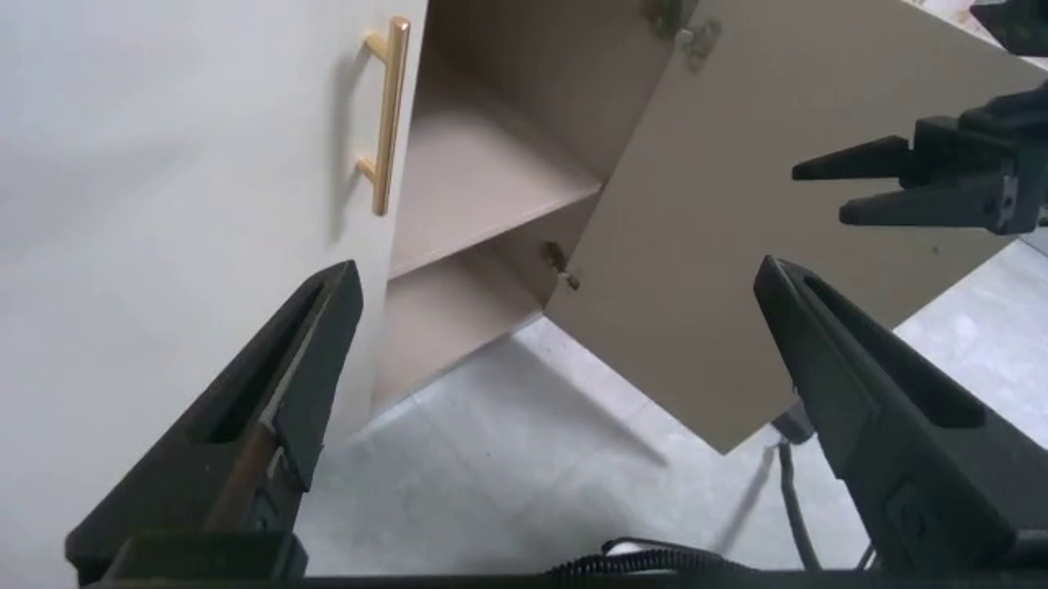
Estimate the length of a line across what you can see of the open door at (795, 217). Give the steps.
True size ~ 39.6 cm
Opposite edges: (633, 135), (942, 291)
Size in pixels = sqrt((942 - 633)**2 + (291 - 135)**2) = 346 px
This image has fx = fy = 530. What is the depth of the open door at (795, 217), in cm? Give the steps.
Distance from the camera = focal length * true size / size in pixels = 530 * 39.6 / 346 = 60.7 cm
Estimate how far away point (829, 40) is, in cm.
51.4
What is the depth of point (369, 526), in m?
0.779
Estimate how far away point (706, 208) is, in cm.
68.1
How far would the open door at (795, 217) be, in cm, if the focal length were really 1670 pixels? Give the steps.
Distance from the camera = focal length * true size / size in pixels = 1670 * 39.6 / 346 = 191.1 cm
